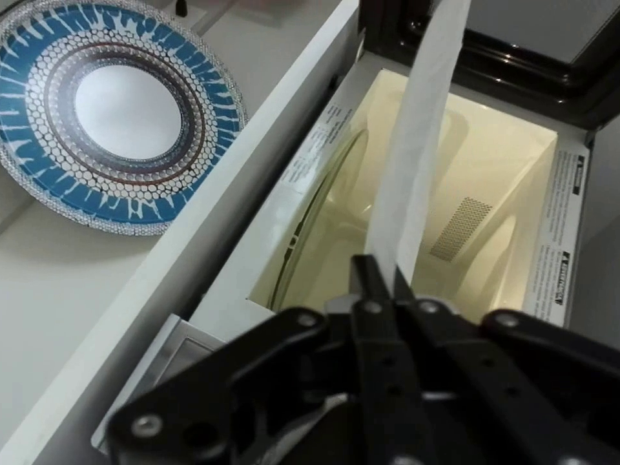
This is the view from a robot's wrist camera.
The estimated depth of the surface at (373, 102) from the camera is 22 inches.
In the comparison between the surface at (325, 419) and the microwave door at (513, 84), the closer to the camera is the surface at (325, 419).
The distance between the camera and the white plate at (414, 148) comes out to 7 inches.
